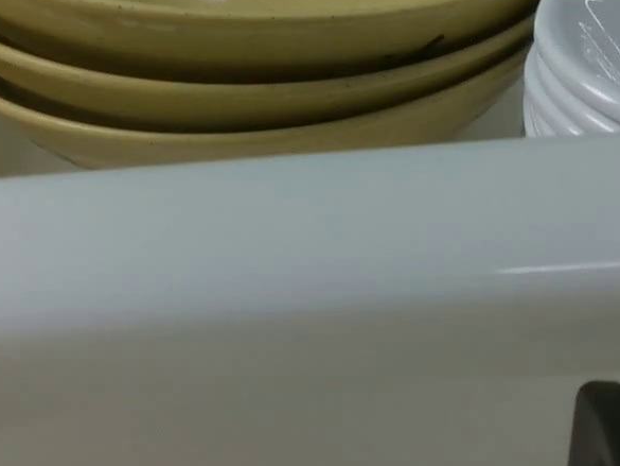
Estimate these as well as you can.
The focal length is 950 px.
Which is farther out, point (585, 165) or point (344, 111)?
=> point (344, 111)
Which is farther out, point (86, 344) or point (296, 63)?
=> point (296, 63)
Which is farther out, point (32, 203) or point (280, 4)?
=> point (280, 4)
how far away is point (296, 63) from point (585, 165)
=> 122 mm
